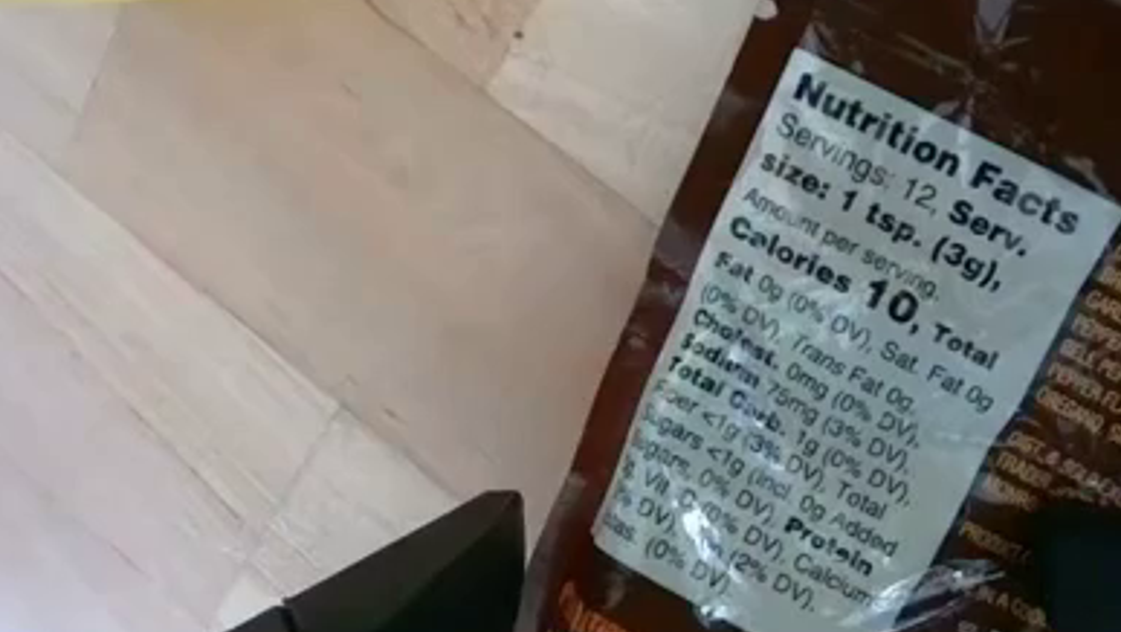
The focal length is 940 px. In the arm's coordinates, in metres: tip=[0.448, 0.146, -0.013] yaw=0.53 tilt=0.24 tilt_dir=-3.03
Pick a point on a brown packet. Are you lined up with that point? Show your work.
Brown packet: at (948, 392)
Going straight down, the gripper lands at: (781, 536)
Error right in the picture ≈ 0.017 m
Error up in the picture ≈ 0.020 m
Picture right, in the arm's axes = (cos(yaw), sin(yaw)) = (cos(0.53), sin(0.53)) = (0.863, 0.506)
Picture up, in the arm's axes = (-sin(yaw), cos(yaw)) = (-0.506, 0.863)
Move = error right × picture right + error up × picture up = 0.017 × (0.863, 0.506) + 0.020 × (-0.506, 0.863) = (0.005, 0.026) m
New position = tip + move = (0.448, 0.146) + (0.005, 0.026) = (0.453, 0.172) m
Length of the move = √(0.005² + 0.026²) = 0.026 m
Lined up (within 0.02 m)? 0.026 ≥ 0.02, so no
